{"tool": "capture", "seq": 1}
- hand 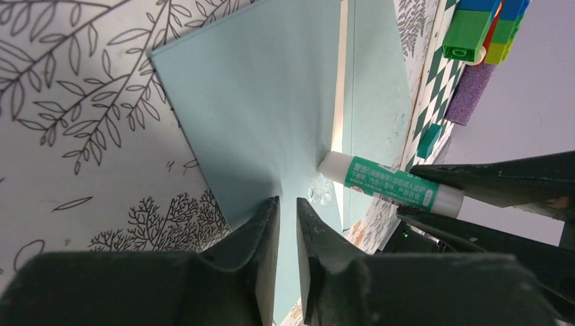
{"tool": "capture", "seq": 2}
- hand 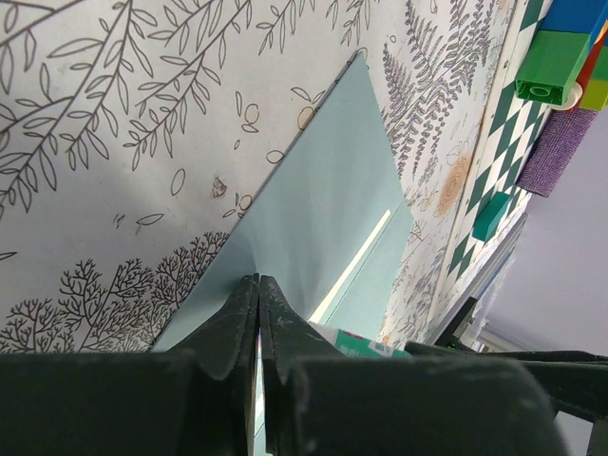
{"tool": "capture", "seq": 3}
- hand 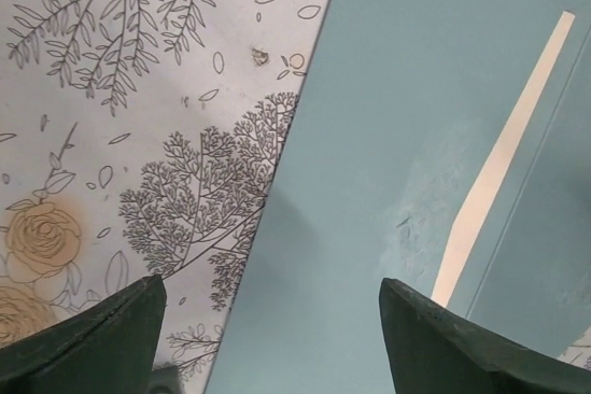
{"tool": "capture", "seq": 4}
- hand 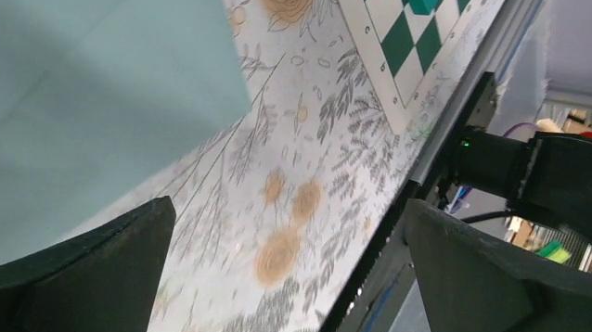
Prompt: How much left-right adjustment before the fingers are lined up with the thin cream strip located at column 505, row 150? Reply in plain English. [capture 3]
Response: Probably 10.2 cm to the right.

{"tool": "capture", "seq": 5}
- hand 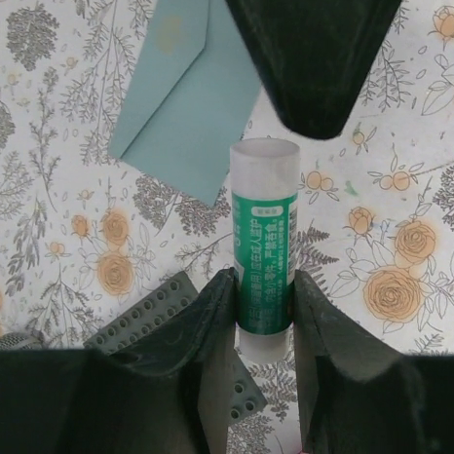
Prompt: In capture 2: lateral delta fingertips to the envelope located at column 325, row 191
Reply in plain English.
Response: Roughly 2.7 cm to the right for the envelope located at column 325, row 191.

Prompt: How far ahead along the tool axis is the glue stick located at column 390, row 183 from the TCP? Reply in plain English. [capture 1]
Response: Something like 1.2 cm.

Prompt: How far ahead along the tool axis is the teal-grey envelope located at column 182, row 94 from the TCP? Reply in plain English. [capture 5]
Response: Approx. 21.3 cm.

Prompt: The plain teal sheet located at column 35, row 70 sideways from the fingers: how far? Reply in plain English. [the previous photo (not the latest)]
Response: Around 8.7 cm to the left.

